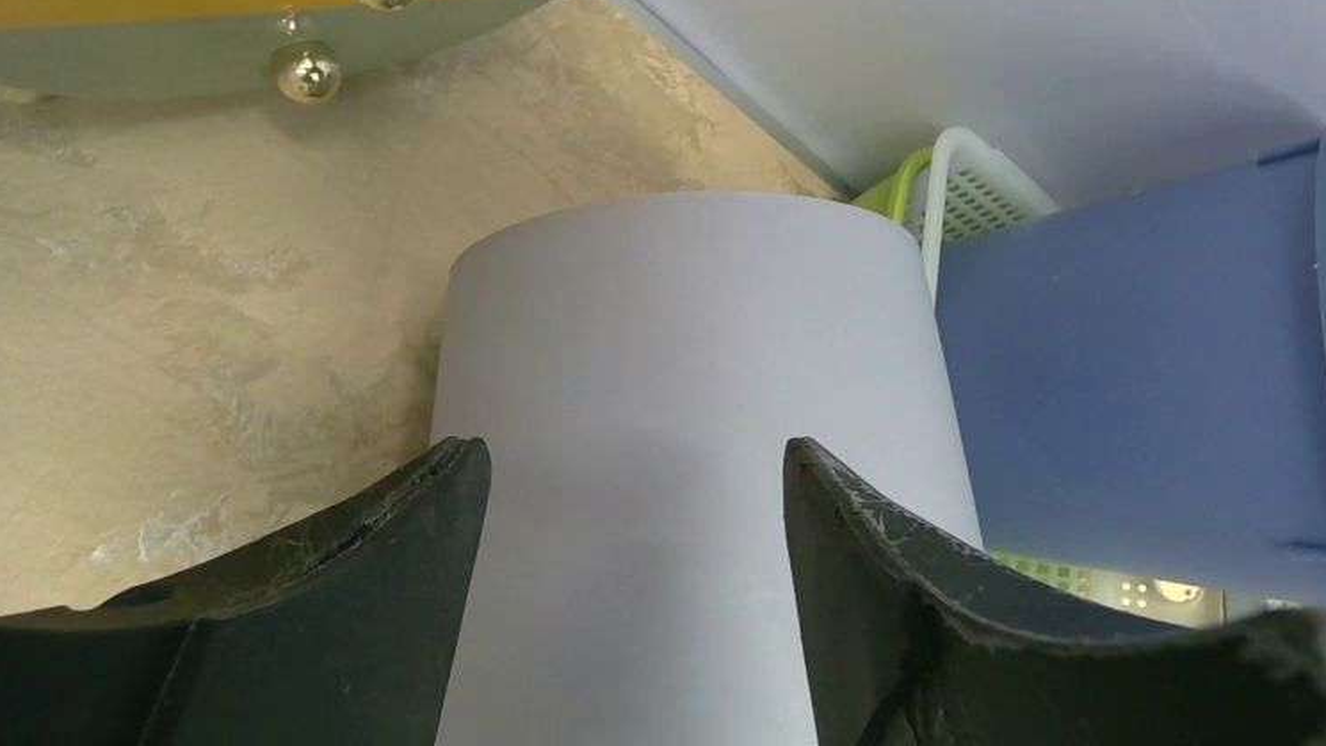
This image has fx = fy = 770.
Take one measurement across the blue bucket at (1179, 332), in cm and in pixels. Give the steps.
True size ≈ 19.8 cm
Edge pixels: (1177, 182), (1177, 579)
Size in pixels = 579 − 182 = 397 px
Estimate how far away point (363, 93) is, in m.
0.345
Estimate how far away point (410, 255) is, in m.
0.351
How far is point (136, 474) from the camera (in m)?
0.275
